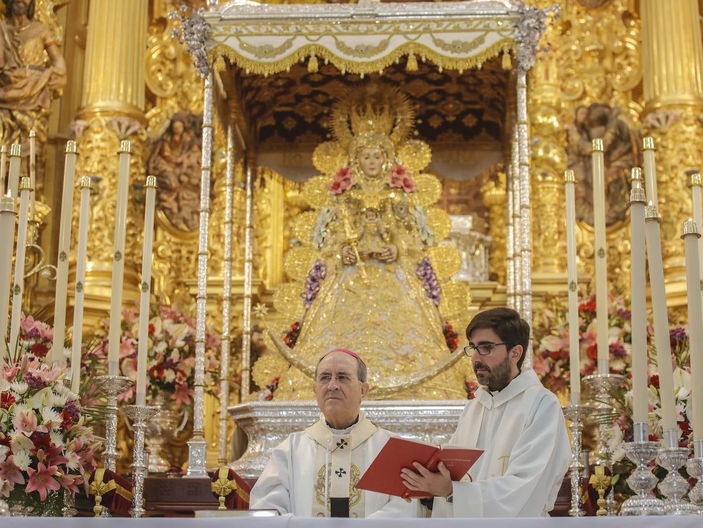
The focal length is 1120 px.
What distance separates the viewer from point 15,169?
525cm

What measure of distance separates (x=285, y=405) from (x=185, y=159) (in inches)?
130

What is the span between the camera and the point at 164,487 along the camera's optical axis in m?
5.43

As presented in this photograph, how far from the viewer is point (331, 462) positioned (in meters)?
4.20

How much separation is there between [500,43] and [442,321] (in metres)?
1.84

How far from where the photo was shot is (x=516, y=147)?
764 cm

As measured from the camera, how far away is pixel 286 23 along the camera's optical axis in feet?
22.8

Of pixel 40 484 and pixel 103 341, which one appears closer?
pixel 40 484

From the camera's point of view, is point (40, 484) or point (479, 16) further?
point (479, 16)

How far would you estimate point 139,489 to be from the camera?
441 centimetres

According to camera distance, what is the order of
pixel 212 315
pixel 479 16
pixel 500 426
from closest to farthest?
pixel 500 426
pixel 479 16
pixel 212 315

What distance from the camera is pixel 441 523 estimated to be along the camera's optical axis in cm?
278

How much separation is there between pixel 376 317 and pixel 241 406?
1.20 m

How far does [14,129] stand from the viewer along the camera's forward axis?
8449 millimetres

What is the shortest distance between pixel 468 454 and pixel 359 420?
3.09 ft

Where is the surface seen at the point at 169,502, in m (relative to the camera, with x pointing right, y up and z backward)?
(-0.88, -1.15, -5.40)

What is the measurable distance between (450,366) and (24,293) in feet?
10.9

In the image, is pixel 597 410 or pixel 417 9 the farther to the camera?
pixel 417 9

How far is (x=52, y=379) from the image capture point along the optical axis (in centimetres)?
455

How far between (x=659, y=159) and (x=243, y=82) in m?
3.23

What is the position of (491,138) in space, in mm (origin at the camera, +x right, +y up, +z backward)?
(1036, 927, -8264)

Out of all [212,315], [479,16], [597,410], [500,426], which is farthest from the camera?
[212,315]

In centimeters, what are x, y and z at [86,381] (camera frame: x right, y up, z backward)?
(-122, -54, -513)
